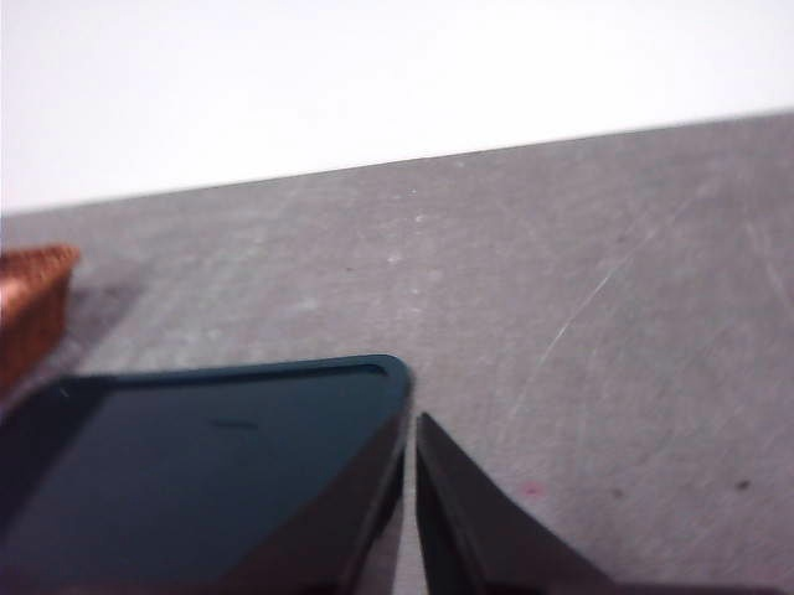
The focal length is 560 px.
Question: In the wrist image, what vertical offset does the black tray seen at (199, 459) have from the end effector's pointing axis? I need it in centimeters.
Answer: Roughly 12.3 cm down.

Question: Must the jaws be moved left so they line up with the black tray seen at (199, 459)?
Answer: yep

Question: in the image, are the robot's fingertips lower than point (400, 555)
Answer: Nope.

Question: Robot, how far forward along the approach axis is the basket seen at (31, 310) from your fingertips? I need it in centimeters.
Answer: 26.4 cm forward.

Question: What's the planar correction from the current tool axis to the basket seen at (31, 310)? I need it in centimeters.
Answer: Move 26.6 cm left and 8.2 cm down.

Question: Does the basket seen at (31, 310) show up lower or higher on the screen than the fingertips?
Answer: The basket seen at (31, 310) is higher in the photo.

